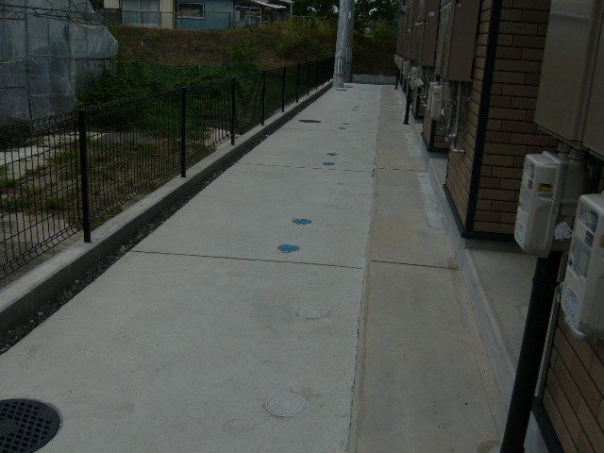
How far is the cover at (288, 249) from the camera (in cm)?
447.0
